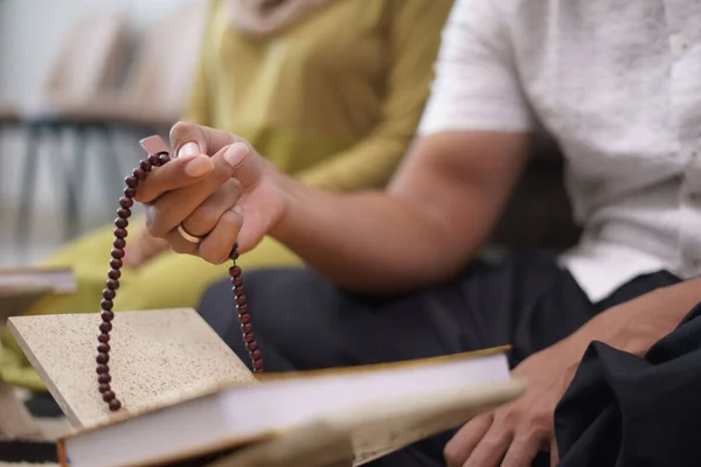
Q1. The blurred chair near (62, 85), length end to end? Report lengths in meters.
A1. roughly 0.846 meters

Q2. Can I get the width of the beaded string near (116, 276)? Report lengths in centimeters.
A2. roughly 9.3 centimeters

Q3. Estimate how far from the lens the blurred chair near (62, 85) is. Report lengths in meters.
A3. roughly 4.337 meters

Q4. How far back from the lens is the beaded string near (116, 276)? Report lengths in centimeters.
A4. roughly 84.0 centimeters

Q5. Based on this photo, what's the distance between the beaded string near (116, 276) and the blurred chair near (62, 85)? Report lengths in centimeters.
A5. roughly 364.4 centimeters

